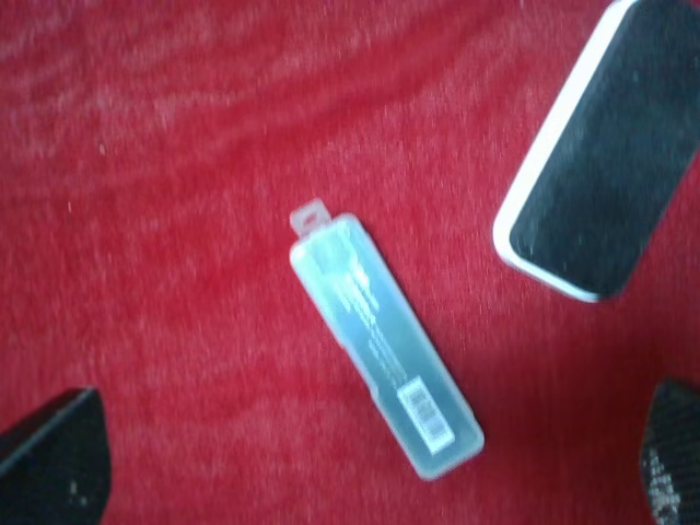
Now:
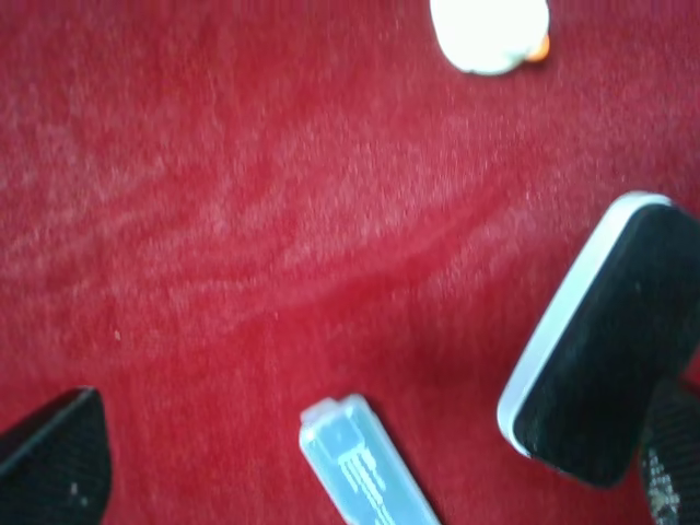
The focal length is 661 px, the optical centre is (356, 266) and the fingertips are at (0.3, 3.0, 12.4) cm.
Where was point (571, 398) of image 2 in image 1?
[568, 198]
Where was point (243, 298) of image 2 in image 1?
[230, 111]
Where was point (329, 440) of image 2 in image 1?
[321, 256]
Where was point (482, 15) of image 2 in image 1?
out of view
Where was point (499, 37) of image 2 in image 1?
out of view
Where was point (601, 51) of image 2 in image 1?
out of view
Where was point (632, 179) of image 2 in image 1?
out of view
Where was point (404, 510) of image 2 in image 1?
[397, 331]
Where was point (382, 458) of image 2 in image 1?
[375, 276]
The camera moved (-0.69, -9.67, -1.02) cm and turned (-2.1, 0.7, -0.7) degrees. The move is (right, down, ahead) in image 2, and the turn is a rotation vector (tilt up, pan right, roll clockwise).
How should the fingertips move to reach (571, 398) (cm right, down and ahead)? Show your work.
Same point in image 1: (568, 198)
Lens distortion: small
With the camera's turn undone = (568, 198) rotated by (2.1, -0.7, 0.7) degrees = (561, 176)
Parallax in y = 176 - 398 = -222 px
Pixels from centre = 176 - 266 = -90 px
Depth = (focal length * move down - pixels from centre * move ahead) / parallax = (661 * (-9.67) - (-90) * (-1.02)) / (-222) = (-6391.87 - 91.8) / (-222) = -6483.67 / (-222) = 29.2 cm
Right of the camera = (x - centre x) * depth / focal length = (571 - 356) * 29.2 / 661 = 9.5 cm
Down from the camera = (y - centre y) * depth / focal length = (398 - 266) * 29.2 / 661 = 5.8 cm
Offset = (right, down, depth) - fingertips = (9.5, 5.8, 29.2) - (0.3, 3.0, 12.4) = (9.2, 2.8, 16.8) cm
Would the fingertips close on that exact spot? no
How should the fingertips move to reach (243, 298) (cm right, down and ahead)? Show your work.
Same point in image 1: (230, 111)
Lens distortion: small
With the camera's turn undone = (230, 111) rotated by (2.1, -0.7, 0.7) degrees = (222, 83)
Parallax in y = 83 - 298 = -215 px
Pixels from centre = 83 - 266 = -183 px
Depth = (focal length * move down - pixels from centre * move ahead) / parallax = (661 * (-9.67) - (-183) * (-1.02)) / (-215) = (-6391.87 - 186.66) / (-215) = -6578.53 / (-215) = 30.6 cm
Right of the camera = (x - centre x) * depth / focal length = (243 - 356) * 30.6 / 661 = -5.2 cm
Down from the camera = (y - centre y) * depth / focal length = (298 - 266) * 30.6 / 661 = 1.5 cm
Offset = (right, down, depth) - fingertips = (-5.2, 1.5, 30.6) - (0.3, 3.0, 12.4) = (-5.5, -1.5, 18.2) cm
Would the fingertips close on that exact spot? no
